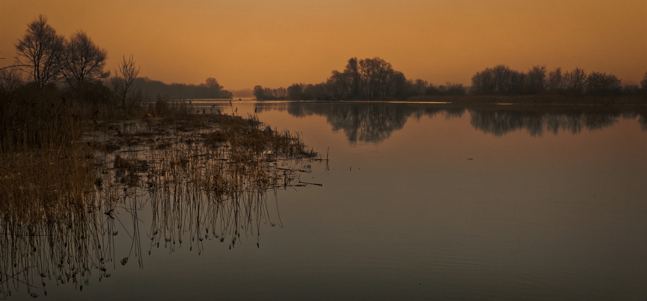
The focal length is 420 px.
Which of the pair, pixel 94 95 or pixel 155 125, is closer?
pixel 155 125

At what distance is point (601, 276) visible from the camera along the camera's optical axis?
11.7 ft

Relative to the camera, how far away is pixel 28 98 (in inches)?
411

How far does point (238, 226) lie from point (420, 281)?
89.3 inches

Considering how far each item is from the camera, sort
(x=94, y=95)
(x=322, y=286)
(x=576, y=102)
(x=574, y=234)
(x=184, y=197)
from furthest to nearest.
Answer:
(x=576, y=102) > (x=94, y=95) > (x=184, y=197) > (x=574, y=234) > (x=322, y=286)

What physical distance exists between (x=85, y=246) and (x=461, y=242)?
12.5 ft

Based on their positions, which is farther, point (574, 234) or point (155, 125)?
point (155, 125)

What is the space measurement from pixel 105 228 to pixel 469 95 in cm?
5631

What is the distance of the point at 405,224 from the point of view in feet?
16.1

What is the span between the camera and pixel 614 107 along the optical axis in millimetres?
38094

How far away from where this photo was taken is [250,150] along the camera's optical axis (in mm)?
9461

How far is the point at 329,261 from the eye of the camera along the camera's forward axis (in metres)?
3.86

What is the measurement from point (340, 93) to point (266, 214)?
2722 inches

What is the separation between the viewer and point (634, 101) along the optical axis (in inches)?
1634

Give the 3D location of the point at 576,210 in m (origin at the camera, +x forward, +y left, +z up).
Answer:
(5.59, -3.40, -0.80)

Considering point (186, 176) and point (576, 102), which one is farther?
point (576, 102)

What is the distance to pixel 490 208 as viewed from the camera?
562 cm

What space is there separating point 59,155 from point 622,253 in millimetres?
6634

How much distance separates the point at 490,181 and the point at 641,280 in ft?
13.0

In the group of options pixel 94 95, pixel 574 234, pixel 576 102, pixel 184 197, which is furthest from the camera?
pixel 576 102

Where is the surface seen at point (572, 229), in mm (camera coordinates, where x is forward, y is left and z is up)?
(4773, -2853, -901)

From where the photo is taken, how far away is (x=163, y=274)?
363cm

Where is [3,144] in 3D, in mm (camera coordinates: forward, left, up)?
(7926, 6092, 123)
